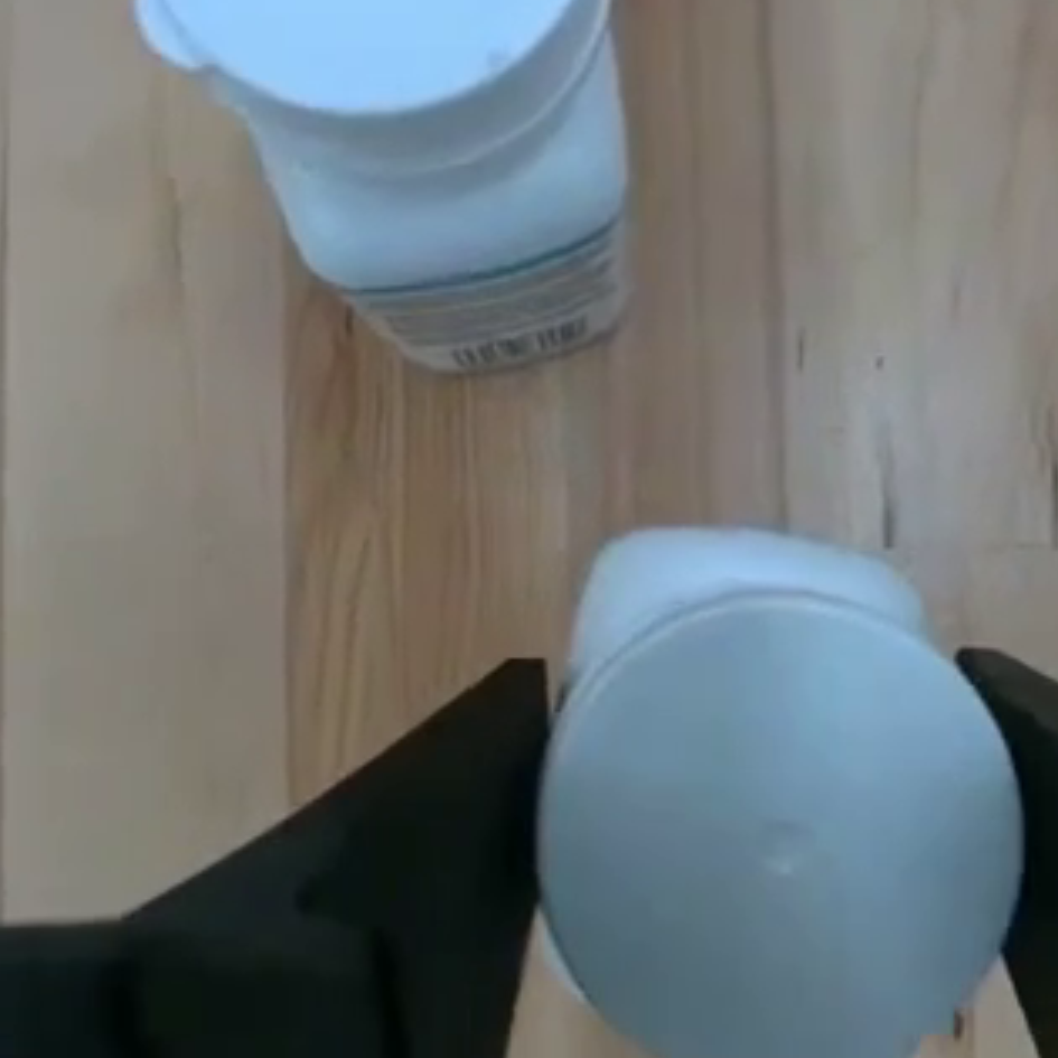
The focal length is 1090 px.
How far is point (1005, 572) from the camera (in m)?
0.173
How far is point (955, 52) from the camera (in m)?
0.179
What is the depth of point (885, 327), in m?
0.176
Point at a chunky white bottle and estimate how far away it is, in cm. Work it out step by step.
Location: (777, 858)
Endpoints: (545, 765), (1018, 865)
Size in the image = √((1018 − 545)² + (865 − 765)²) = 483 px
Real size ≈ 3.7 cm
Distance from the camera = focal length × real size ÷ size in the image = 1090 × 3.7 ÷ 483 = 8.3 cm
